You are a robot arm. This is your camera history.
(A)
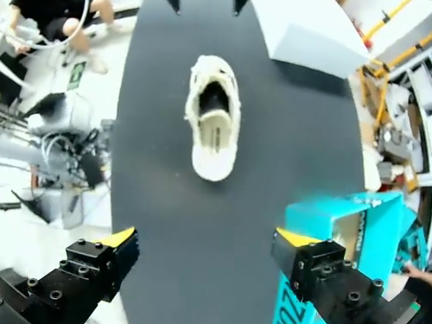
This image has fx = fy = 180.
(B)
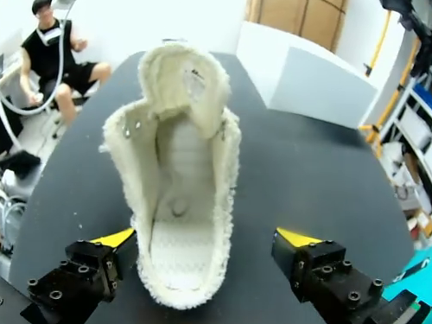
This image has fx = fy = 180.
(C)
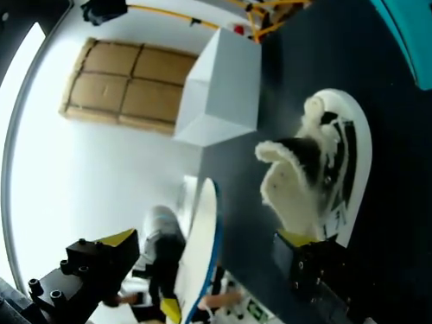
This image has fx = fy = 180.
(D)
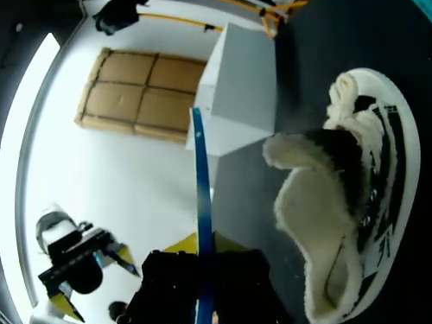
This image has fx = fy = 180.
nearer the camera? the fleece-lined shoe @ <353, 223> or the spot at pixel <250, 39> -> the fleece-lined shoe @ <353, 223>
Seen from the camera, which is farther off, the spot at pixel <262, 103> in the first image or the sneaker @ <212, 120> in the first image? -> the spot at pixel <262, 103> in the first image
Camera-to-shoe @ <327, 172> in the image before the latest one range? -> 16.1 centimeters
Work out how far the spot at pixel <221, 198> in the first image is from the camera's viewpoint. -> 36.0 centimeters
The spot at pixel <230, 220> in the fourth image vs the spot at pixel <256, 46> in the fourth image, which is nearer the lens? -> the spot at pixel <256, 46> in the fourth image
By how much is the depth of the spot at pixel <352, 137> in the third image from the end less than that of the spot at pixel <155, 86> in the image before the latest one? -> 103.7 centimeters
